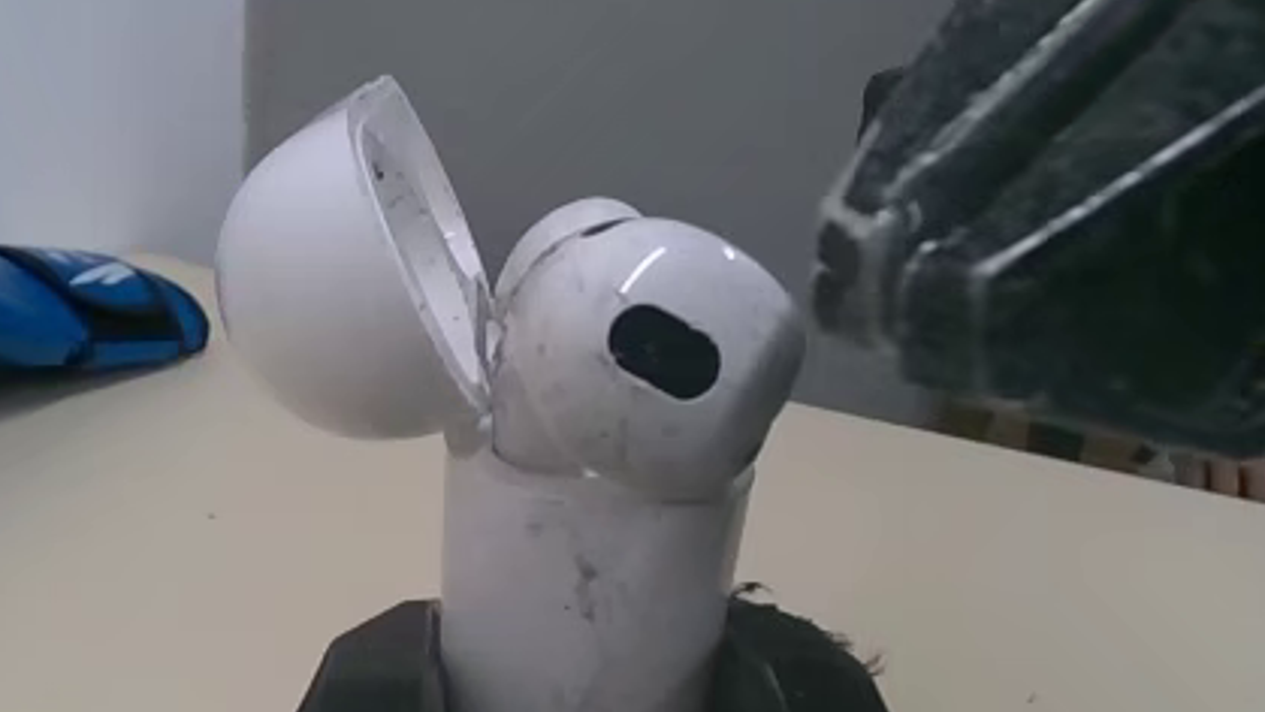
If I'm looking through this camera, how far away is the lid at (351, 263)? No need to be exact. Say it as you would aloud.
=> Seven centimetres.
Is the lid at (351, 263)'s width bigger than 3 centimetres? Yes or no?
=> No.
